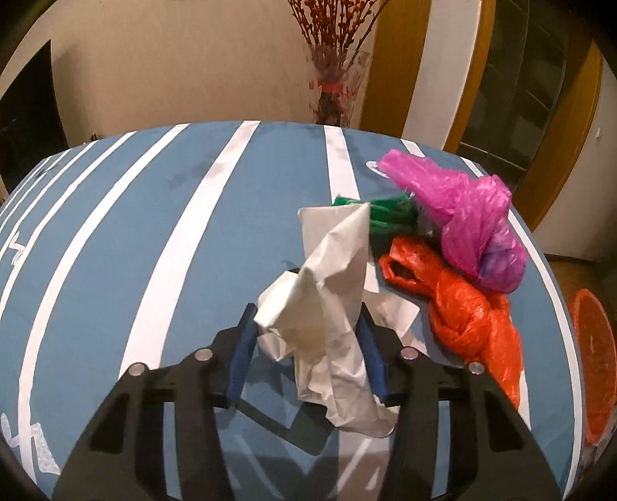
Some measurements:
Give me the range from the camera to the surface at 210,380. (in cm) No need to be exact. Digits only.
6

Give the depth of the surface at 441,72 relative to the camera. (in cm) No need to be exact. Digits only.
53

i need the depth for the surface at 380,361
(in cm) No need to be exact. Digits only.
7

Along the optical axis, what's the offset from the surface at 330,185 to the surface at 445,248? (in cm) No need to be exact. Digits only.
-10

